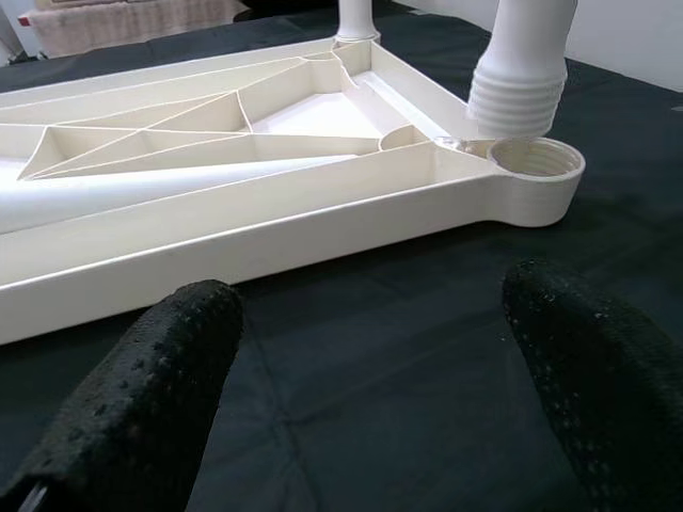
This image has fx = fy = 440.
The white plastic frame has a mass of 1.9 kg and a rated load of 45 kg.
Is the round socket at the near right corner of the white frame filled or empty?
The socket is empty.

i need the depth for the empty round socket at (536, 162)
The empty round socket at (536, 162) sits about 26.8cm away.

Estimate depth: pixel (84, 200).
The depth is 24.0cm.

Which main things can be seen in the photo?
White plastic furniture frame, white legs, dark cloth, black gripper fingers

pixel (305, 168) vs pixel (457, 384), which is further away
Pixel (305, 168) is further.

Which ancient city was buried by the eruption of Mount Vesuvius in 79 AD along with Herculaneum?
Pompeii was buried along with Herculaneum.

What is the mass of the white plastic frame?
The white plastic frame has a mass of 1.9 kg.

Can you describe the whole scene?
A white plastic piece of furniture with a ribbed underside lies on a dark cloth, with a leg standing at its far corner. A second leg with a threaded end is near a round socket at the closer corner. Two black, textured gripper fingers reach in from the bottom of the view.

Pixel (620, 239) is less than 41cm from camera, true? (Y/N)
Y

